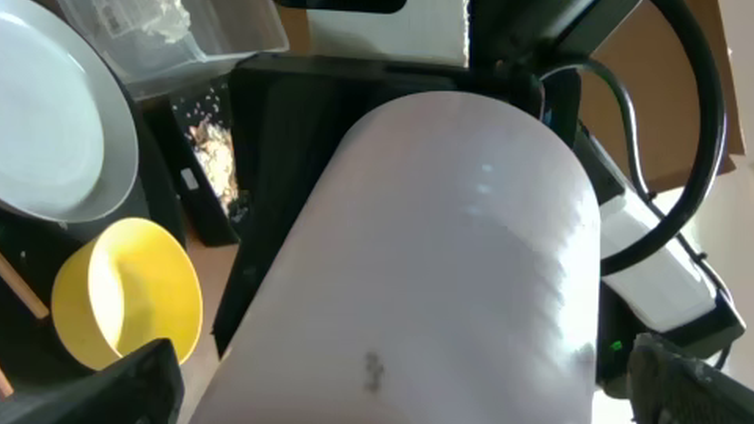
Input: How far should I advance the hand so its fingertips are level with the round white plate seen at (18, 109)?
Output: 29.7 cm
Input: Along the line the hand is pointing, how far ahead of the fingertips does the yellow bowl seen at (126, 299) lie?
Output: 26.3 cm
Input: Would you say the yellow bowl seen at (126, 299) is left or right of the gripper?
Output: Left
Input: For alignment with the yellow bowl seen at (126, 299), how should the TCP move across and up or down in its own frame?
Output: Left: 23.3 cm, down: 19.9 cm
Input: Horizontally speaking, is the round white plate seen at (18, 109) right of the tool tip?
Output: No
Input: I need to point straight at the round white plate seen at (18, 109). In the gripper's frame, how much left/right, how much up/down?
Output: Left: 29.6 cm, down: 4.6 cm
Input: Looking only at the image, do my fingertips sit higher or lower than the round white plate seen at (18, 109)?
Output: Lower
